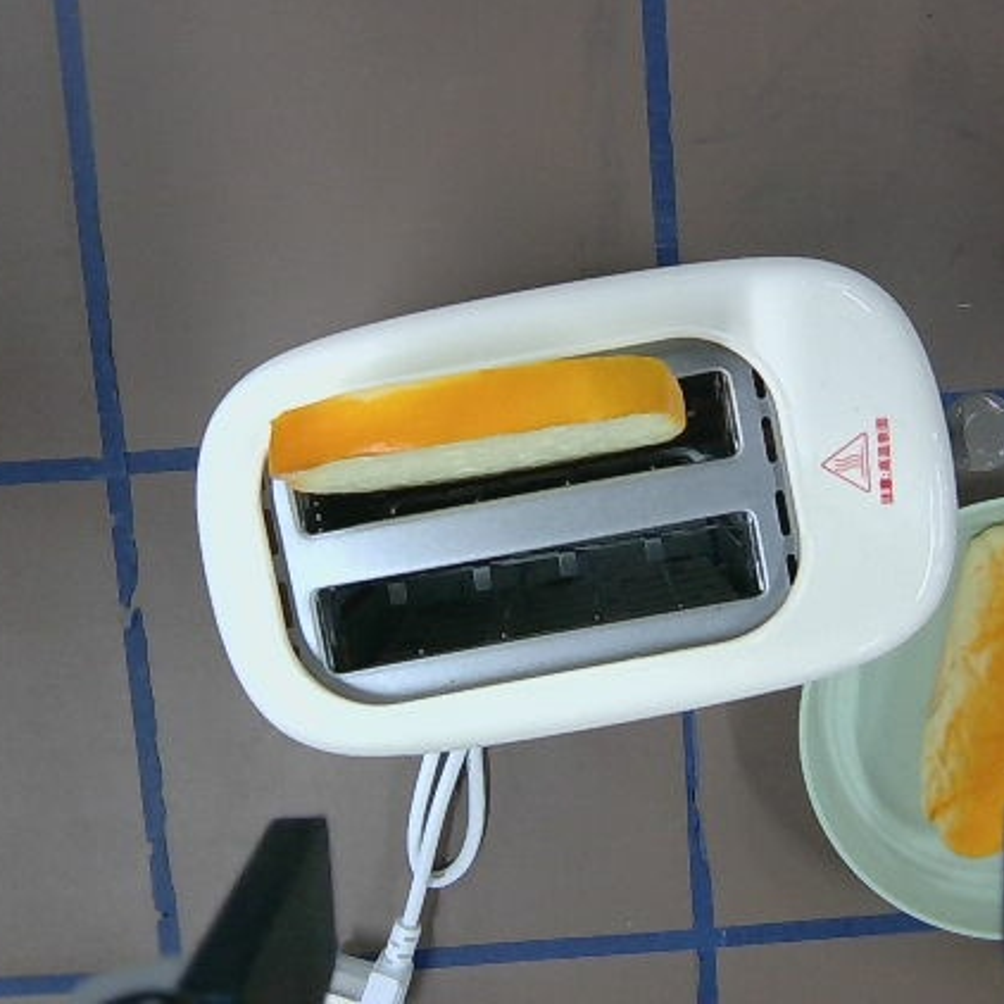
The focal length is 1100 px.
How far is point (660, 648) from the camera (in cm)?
32.5
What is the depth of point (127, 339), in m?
0.472
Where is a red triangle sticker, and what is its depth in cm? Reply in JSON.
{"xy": [850, 462], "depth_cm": 31.8}
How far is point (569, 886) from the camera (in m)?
0.504
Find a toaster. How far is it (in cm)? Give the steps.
Pixel: (745, 557)
Edges: (205, 575), (947, 436)
Size in pixels = √((947 − 205)² + (575 − 436)²) = 755 px
True size ≈ 21.9 cm
Distance = focal length × true size ÷ size in pixels = 1100 × 21.9 ÷ 755 = 31.9 cm
